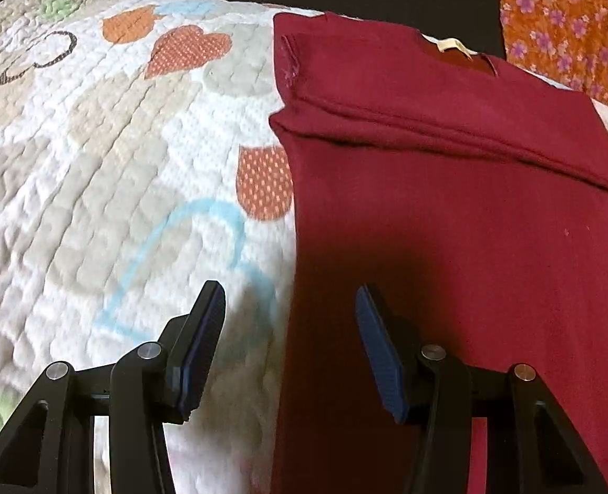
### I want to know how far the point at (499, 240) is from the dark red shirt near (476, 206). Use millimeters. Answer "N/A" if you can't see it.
27

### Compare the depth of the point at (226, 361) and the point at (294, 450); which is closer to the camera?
point at (294, 450)

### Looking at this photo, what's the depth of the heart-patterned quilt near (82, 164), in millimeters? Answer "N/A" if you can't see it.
183

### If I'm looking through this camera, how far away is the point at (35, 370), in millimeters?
115

